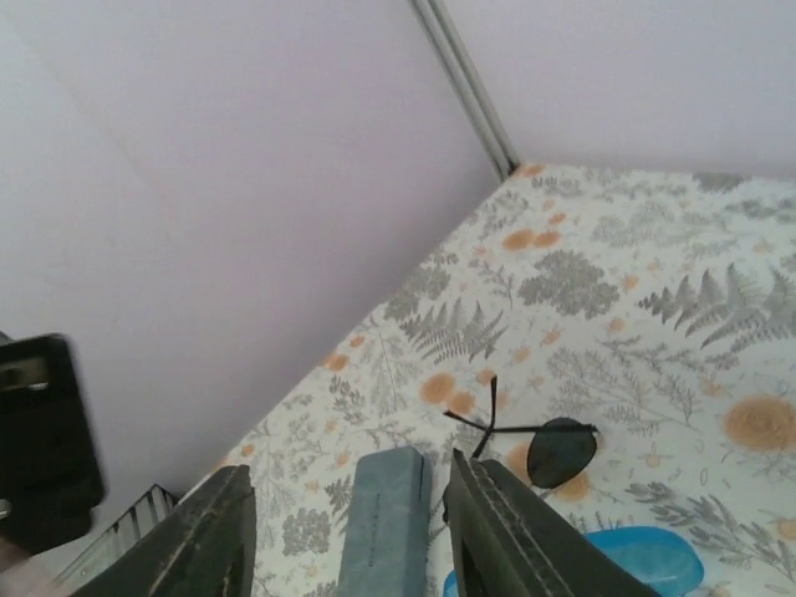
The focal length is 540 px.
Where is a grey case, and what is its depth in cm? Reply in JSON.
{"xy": [383, 522], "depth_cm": 46.2}
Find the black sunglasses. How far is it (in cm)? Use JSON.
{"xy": [550, 450], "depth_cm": 44.6}
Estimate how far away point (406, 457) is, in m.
0.499
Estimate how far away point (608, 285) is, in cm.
55.6
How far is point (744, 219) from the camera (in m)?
0.518
